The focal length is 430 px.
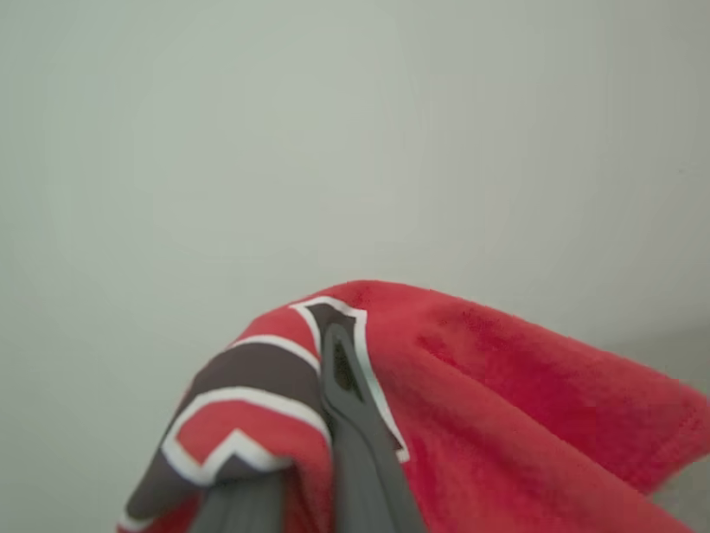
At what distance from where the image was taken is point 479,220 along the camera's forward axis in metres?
0.629

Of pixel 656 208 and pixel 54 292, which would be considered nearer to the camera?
pixel 54 292

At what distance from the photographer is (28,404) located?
0.557 m

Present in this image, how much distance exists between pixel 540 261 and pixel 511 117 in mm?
211

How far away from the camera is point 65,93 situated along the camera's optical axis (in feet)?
1.656

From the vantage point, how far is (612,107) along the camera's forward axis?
62.5 centimetres

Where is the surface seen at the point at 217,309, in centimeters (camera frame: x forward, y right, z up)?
(58.6, -19.9, -6.1)

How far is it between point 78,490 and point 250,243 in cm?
48.7

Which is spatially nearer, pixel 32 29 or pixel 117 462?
pixel 32 29

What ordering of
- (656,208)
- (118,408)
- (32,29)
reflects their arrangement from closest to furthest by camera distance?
1. (32,29)
2. (118,408)
3. (656,208)

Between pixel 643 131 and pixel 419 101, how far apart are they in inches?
12.97

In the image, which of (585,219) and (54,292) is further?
(585,219)

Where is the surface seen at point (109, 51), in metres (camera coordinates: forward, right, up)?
(0.507, -0.299, 0.263)

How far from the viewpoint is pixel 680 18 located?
2.016 feet

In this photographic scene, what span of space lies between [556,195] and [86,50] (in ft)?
2.130

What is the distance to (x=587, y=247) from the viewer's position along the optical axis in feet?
2.173

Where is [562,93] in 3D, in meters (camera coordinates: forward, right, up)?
(0.611, 0.278, 0.233)

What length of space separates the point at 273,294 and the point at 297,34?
33.5 centimetres

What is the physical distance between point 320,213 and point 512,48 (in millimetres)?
329

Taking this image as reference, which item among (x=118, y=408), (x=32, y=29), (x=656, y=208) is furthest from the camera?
(x=656, y=208)

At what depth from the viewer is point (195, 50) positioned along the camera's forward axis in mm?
525

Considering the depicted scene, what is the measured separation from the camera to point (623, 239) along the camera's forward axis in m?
0.668

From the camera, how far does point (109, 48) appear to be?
0.506 m
